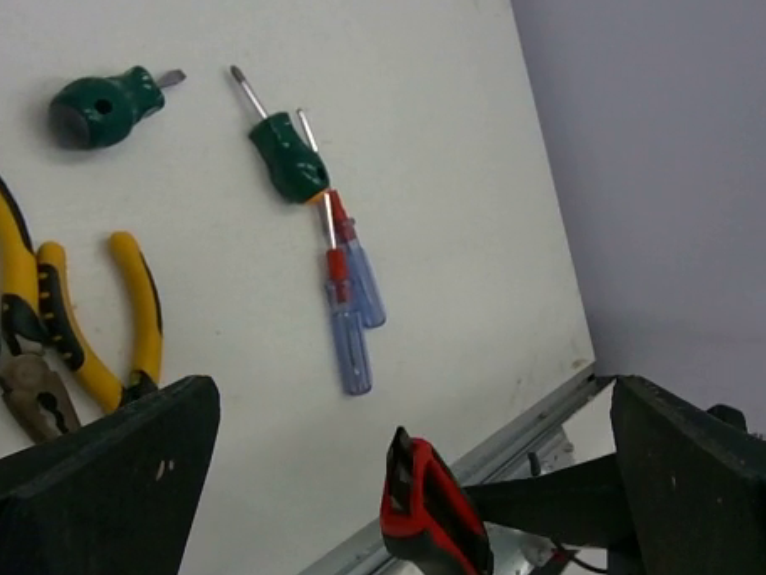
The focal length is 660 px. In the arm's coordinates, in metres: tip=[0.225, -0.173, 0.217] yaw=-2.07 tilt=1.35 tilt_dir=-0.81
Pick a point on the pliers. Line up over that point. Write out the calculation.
Pliers: at (36, 397)
Going straight down, the gripper lands at: (0, 451)
Gap right in the picture ≈ 0.007 m
Gap up in the picture ≈ 0.023 m
Picture right, in the arm's axes = (cos(yaw), sin(yaw)) = (cos(-2.07), sin(-2.07)) = (-0.479, -0.878)
Picture up, in the arm's axes = (-sin(yaw), cos(yaw)) = (0.878, -0.479)
Move = gap right × picture right + gap up × picture up = 0.007 × (-0.479, -0.878) + 0.023 × (0.878, -0.479) = (0.017, -0.017) m
New position = tip + move = (0.225, -0.173) + (0.017, -0.017) = (0.242, -0.190) m
Distance to move = √(0.017² + (-0.017)²) = 0.024 m
Lined up before moving (within 0.02 m)? 0.024 ≥ 0.02, so no
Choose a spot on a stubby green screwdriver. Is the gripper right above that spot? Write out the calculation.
Stubby green screwdriver: at (296, 170)
Going straight down, the gripper lands at: (0, 451)
Gap right in the picture ≈ 0.128 m
Gap up in the picture ≈ 0.185 m
Picture right, in the arm's axes = (cos(yaw), sin(yaw)) = (cos(-2.07), sin(-2.07)) = (-0.479, -0.878)
Picture up, in the arm's axes = (-sin(yaw), cos(yaw)) = (0.878, -0.479)
Move = gap right × picture right + gap up × picture up = 0.128 × (-0.479, -0.878) + 0.185 × (0.878, -0.479) = (0.101, -0.201) m
New position = tip + move = (0.225, -0.173) + (0.101, -0.201) = (0.326, -0.374) m
Distance to move = √(0.101² + (-0.201)²) = 0.225 m
Lined up (within 0.02 m)? 0.225 ≥ 0.02, so no
